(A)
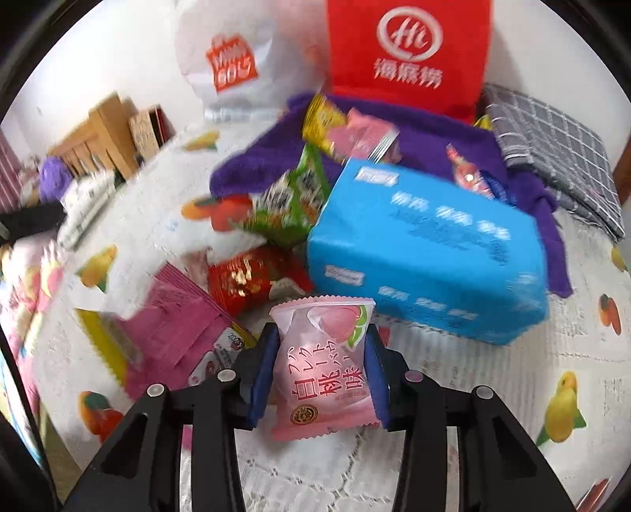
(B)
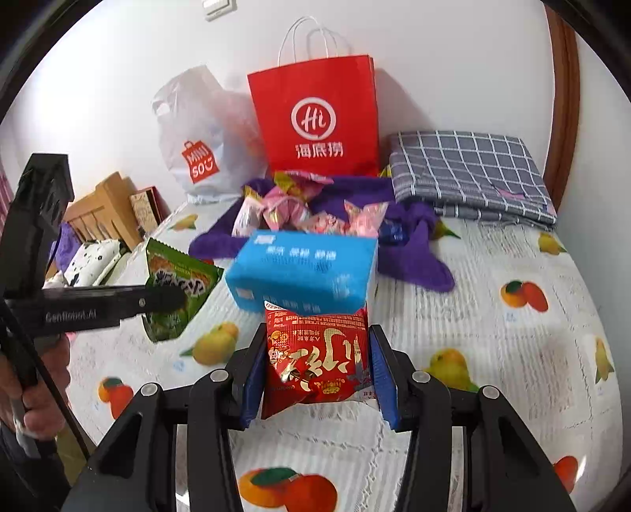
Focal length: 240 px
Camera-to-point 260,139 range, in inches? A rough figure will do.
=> ~19 inches
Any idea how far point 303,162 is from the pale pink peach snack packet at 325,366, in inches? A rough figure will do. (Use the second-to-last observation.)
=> ~5 inches
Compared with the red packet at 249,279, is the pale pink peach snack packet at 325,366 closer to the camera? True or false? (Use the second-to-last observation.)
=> True
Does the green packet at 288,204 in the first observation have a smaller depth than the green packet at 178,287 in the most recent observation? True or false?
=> True
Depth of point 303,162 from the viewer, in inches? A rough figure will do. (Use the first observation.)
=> ~6 inches
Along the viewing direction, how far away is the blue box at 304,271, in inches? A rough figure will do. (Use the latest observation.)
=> ~9 inches
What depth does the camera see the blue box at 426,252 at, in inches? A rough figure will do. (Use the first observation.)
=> ~5 inches
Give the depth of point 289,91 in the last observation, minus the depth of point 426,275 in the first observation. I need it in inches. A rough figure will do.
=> 9 inches
